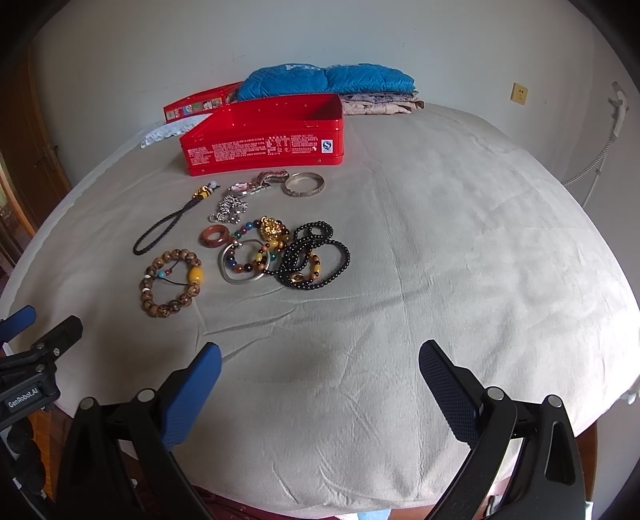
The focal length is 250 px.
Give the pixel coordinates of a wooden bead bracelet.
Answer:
(172,282)

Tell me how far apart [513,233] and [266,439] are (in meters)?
0.33

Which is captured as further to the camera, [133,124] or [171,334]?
[133,124]

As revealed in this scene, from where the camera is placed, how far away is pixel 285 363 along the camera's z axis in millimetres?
154

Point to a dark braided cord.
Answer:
[161,232]

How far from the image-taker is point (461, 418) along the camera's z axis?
0.209 feet

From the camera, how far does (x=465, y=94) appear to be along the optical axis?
648 mm

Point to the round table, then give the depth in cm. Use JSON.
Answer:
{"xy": [480, 239], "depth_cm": 22.5}

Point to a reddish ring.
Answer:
(213, 236)

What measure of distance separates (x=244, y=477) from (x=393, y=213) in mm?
267

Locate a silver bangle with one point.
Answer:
[305,184]

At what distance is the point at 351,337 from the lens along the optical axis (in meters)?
0.17

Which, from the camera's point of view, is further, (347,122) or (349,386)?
(347,122)

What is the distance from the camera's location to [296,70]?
511 mm

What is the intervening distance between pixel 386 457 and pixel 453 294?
5.41 inches

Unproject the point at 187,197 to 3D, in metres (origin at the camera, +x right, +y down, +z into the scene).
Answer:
(-0.184, -0.104, 0.293)

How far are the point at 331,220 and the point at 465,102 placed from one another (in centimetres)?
94.9

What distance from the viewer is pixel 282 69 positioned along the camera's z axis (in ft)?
1.72

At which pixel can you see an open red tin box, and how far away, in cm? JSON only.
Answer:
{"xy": [263, 138], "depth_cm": 29.3}

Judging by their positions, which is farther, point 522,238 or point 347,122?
point 347,122

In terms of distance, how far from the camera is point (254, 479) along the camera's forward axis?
0.342 feet

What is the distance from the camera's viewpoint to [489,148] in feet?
1.35

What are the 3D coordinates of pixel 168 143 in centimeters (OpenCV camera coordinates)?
(-40.1, -34.2, 49.3)
